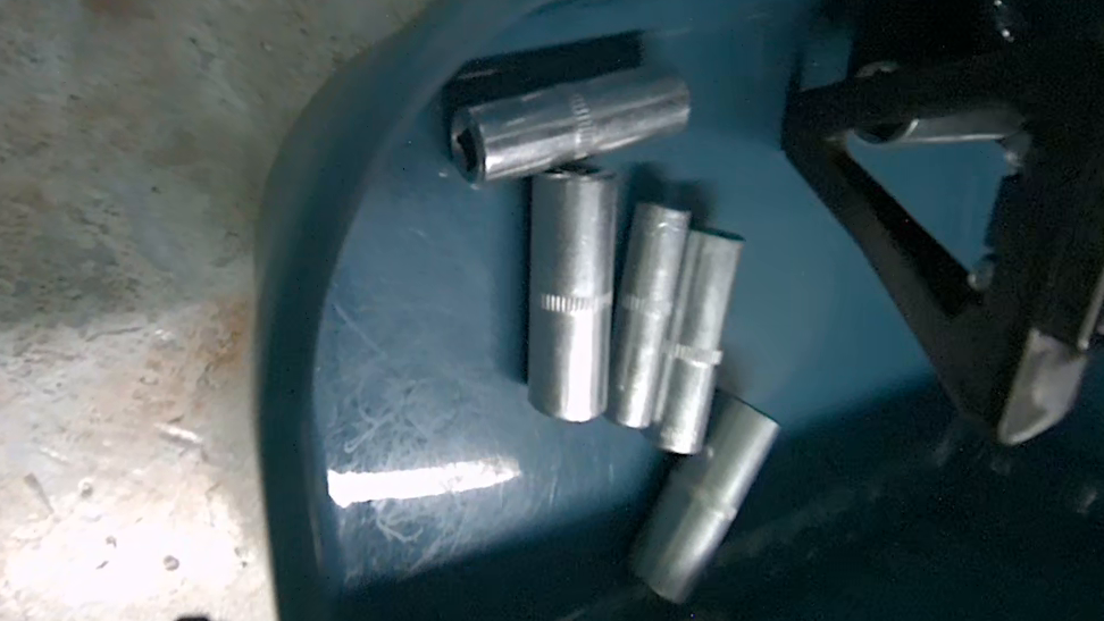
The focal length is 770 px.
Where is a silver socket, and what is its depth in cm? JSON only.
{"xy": [573, 195], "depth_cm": 15.1}
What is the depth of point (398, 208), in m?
0.15
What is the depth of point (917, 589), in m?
0.20
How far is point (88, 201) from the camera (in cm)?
12.7
